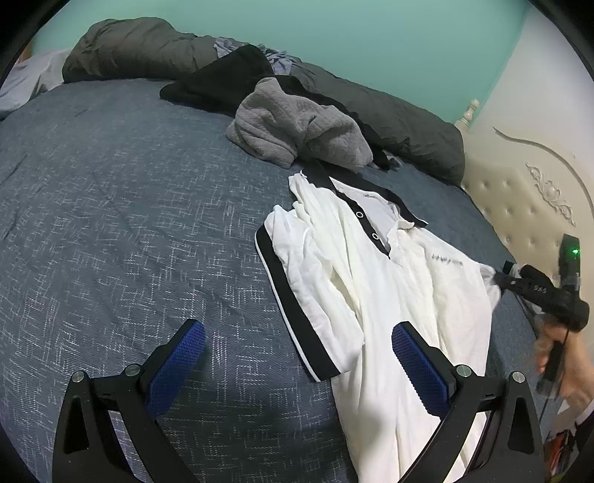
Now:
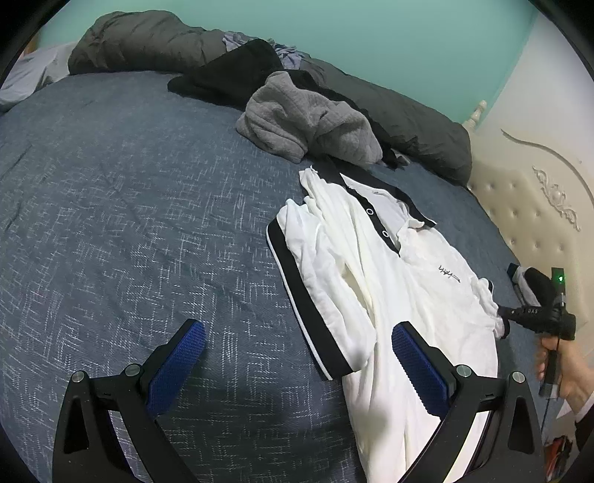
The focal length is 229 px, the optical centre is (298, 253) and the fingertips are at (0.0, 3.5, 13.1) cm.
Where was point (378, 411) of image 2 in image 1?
[368, 411]
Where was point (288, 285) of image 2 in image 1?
[276, 289]
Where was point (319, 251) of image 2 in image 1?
[306, 256]
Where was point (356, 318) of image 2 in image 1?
[343, 321]
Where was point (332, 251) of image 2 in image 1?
[319, 255]
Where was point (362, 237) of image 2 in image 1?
[351, 240]
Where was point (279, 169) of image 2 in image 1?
[268, 174]
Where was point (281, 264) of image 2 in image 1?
[269, 269]
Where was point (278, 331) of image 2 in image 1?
[266, 335]
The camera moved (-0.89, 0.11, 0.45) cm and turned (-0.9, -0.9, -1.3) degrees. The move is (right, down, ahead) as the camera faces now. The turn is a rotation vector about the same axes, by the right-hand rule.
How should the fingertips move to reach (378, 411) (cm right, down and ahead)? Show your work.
Match in image 1: (368, 411)
Lens distortion: too large to triangulate
Estimated depth ≈ 14.7 cm
Right of the camera ≈ 6.6 cm
Down from the camera ≈ 13.0 cm
Offset = (right, down, depth) - fingertips = (6.6, 13.0, 14.7) - (0.0, 3.5, 13.1) = (6.6, 9.5, 1.6) cm
Would the fingertips close on that exact spot? no
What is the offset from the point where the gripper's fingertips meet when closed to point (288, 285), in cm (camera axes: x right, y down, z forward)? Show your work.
Match in image 1: (276, 289)
Lens distortion: small
With the camera's turn undone = (276, 289) rotated by (0.9, 0.9, 1.3) degrees = (279, 285)
Disparity in x = 279 - 288 = -9 px, too small to triangulate
Estimated depth ≈ 20.3 cm
Right of the camera = (x - centre x) · depth / focal length = (288 - 298) · 20.3 / 229 = -0.9 cm
Down from the camera = (y - centre y) · depth / focal length = (285 - 253) · 20.3 / 229 = 2.8 cm
Offset = (right, down, depth) - fingertips = (-0.9, 2.8, 20.3) - (0.0, 3.5, 13.1) = (-0.9, -0.7, 7.2) cm
Would the fingertips close on that exact spot? no
